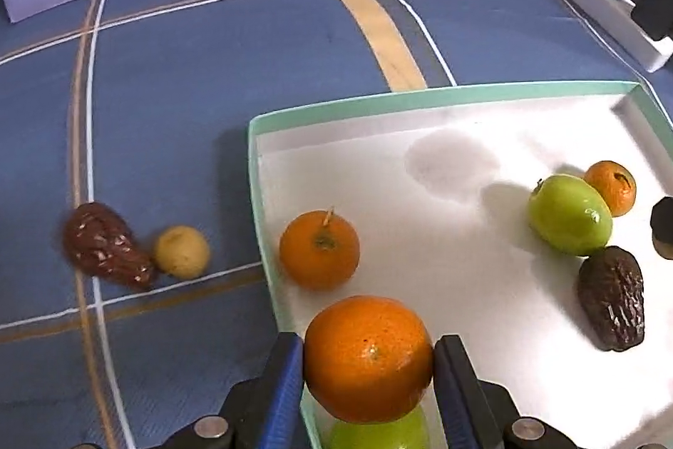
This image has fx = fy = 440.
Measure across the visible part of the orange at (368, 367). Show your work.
Real span ≈ 3.6 cm
Edges: (368, 295), (368, 422)
Span in the image = 422 - 295 = 127 px
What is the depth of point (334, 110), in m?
0.23
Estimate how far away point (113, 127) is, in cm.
23.1
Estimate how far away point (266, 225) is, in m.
0.21
